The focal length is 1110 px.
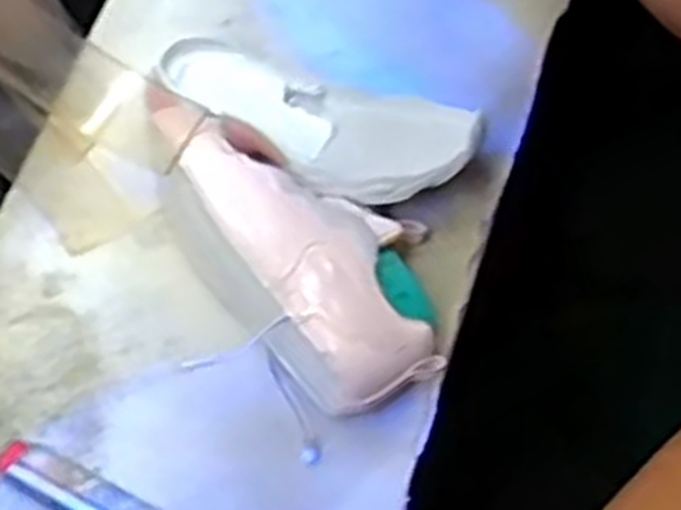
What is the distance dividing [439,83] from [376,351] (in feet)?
0.73

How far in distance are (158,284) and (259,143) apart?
0.11 meters

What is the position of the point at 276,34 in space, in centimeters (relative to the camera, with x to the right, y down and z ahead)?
(-4.3, -14.7, 74.1)

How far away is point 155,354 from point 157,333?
0.047 ft

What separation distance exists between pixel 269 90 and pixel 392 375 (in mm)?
205

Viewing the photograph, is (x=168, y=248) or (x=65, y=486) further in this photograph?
(x=168, y=248)

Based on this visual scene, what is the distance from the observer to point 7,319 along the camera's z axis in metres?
0.67

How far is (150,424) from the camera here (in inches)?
24.89

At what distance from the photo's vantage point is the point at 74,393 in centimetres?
64.7

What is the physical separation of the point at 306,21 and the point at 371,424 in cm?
28.2

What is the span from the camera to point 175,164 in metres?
0.61

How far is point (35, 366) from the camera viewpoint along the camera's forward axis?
25.86 inches

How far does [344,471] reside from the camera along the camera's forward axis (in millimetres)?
613

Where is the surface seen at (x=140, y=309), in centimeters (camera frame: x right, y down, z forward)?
(-12.1, 3.3, 67.0)

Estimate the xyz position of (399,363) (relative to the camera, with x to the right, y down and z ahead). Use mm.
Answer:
(32, 59, 595)

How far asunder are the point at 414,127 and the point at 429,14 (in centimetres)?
10.6

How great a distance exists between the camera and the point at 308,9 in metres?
0.74

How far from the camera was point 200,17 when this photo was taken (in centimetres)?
75.2

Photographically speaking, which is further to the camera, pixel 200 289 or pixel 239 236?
pixel 200 289

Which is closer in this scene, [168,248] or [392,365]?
[392,365]

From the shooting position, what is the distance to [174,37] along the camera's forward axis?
0.75 metres
